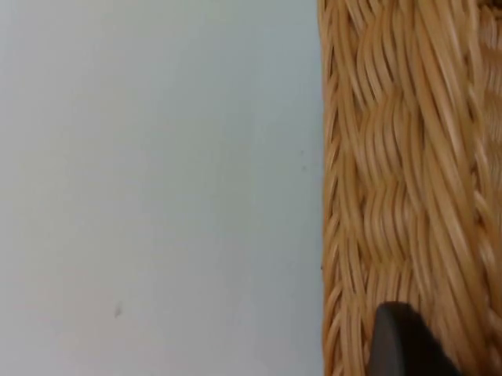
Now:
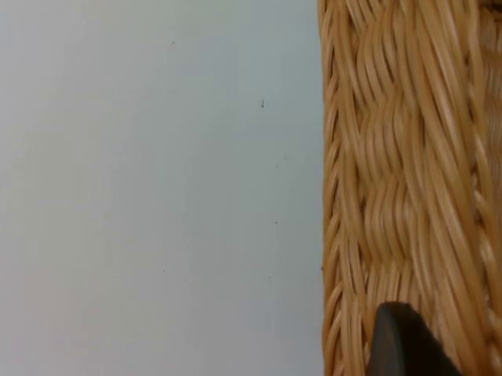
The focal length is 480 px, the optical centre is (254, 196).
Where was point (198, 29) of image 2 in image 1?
[18, 190]
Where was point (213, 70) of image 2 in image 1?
[37, 248]
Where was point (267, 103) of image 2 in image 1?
[122, 283]
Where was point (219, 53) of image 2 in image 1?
[50, 222]
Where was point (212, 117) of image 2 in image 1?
[27, 323]
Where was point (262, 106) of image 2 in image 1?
[115, 288]
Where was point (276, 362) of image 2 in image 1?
out of view
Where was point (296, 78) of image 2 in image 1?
[173, 239]
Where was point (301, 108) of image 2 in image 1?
[176, 280]
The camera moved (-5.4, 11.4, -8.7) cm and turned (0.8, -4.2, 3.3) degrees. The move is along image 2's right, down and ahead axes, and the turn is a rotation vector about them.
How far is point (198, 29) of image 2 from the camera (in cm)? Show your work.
Match in image 1: (18, 190)
Lens distortion: small
Without the rotation = (18, 190) rotated by (-0.8, 4.2, -3.3) degrees = (60, 209)
Parallax in y = 209 - 29 = 180 px
Pixels from centre = 209 - 196 = 13 px
Depth = (focal length · move down - pixels from centre · move ahead) / parallax = (480 · 11.4 - 13 · (-8.7)) / 180 = (5472 - (-113.1)) / 180 = 5585.1 / 180 = 31.0 cm
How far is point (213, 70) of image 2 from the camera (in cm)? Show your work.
Match in image 1: (37, 248)
Lens distortion: small
Without the rotation = (37, 248) rotated by (-0.8, 4.2, -3.3) degrees = (81, 264)
Parallax in y = 264 - 70 = 194 px
Pixels from centre = 264 - 196 = 68 px
Depth = (focal length · move down - pixels from centre · move ahead) / parallax = (480 · 11.4 - 68 · (-8.7)) / 194 = (5472 - (-591.6)) / 194 = 6063.6 / 194 = 31.3 cm
